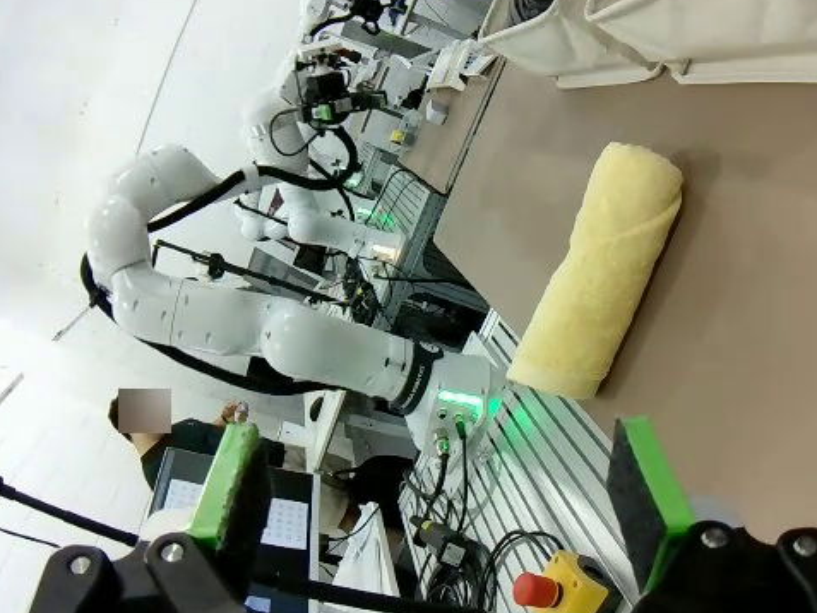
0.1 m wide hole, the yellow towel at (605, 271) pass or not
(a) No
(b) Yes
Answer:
(b)
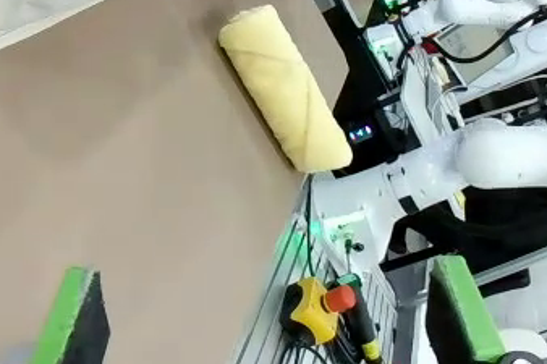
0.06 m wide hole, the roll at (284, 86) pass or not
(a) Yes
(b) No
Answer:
(b)
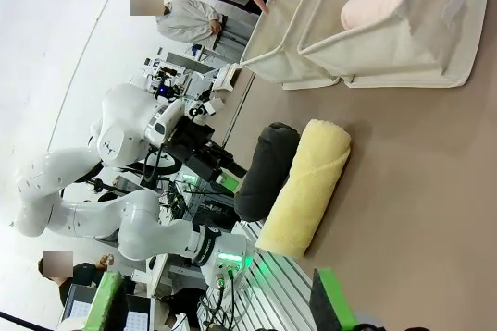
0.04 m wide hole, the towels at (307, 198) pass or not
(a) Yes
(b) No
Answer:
(b)
